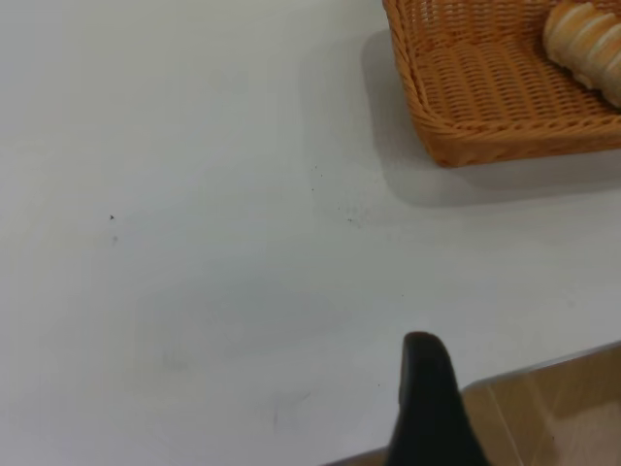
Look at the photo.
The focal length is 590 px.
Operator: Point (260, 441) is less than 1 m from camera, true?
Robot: yes
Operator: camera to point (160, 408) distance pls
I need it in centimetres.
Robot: 41.9 cm
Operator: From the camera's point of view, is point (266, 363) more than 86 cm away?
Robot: no
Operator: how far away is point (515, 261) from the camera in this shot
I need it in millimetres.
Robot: 469 mm
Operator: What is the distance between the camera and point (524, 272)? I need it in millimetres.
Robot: 465 mm
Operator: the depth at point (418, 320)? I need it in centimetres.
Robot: 44.6 cm
